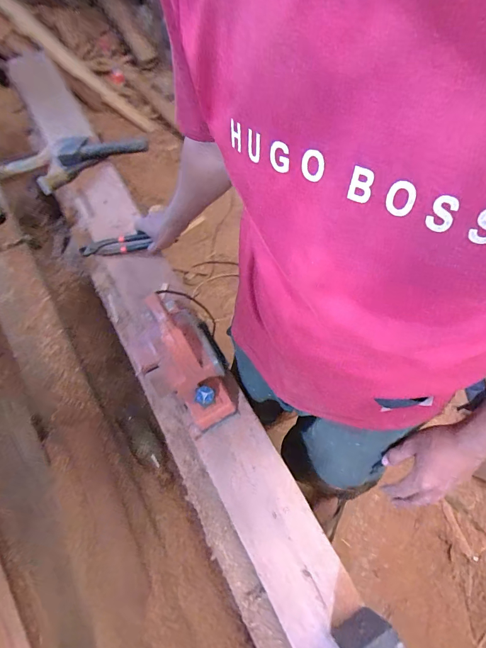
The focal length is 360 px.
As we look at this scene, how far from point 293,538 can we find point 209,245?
1490 mm

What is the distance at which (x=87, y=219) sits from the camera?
90.6 centimetres

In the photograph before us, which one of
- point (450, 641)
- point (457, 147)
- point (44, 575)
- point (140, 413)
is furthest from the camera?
point (450, 641)

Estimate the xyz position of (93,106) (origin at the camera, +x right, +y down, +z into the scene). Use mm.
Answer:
(-912, -1327, 2185)

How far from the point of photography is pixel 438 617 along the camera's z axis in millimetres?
1134

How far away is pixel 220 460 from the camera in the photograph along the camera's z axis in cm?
63.2

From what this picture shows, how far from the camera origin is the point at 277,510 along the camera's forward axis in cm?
60.0

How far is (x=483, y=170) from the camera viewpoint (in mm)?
153

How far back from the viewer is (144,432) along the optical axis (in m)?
0.860

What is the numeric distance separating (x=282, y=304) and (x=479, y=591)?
1.382 m

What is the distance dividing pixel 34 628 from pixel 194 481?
0.299m

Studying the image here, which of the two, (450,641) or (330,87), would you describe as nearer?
(330,87)

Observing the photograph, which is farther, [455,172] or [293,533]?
[293,533]

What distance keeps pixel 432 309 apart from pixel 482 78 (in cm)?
12.8

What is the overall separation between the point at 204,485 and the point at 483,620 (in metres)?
1.114

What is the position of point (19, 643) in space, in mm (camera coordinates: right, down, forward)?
(-277, 396, 443)

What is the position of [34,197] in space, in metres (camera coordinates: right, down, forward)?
(-0.799, -0.485, 1.376)

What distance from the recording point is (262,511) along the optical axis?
59.8 centimetres

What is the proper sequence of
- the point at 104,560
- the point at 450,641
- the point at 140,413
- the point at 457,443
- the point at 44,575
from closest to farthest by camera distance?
the point at 457,443
the point at 44,575
the point at 104,560
the point at 140,413
the point at 450,641

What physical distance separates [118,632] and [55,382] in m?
0.478

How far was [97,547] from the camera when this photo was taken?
2.065 feet

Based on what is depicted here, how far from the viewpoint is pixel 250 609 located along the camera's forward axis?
60.6 centimetres

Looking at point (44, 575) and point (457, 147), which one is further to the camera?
point (44, 575)
